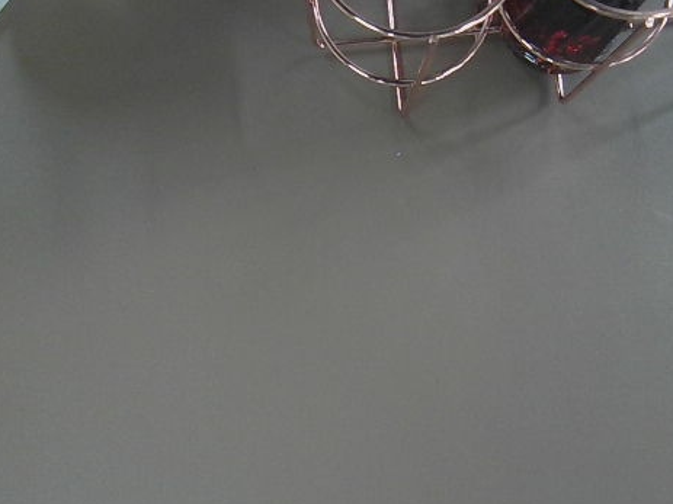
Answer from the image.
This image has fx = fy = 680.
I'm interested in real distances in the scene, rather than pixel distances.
- measured distance the spot at 624,307 to the spot at 467,137: 12.8 cm
- measured distance the spot at 580,198 to the spot at 16,34: 32.9 cm
- measured distance the spot at 175,90 to the spot at 611,37: 23.1 cm
- farther from viewpoint the spot at 611,37 vs the spot at 175,90: The spot at 175,90
- sensor-to-spot at 467,137 distance: 37.7 cm
- the spot at 16,34 depth value: 38.5 cm
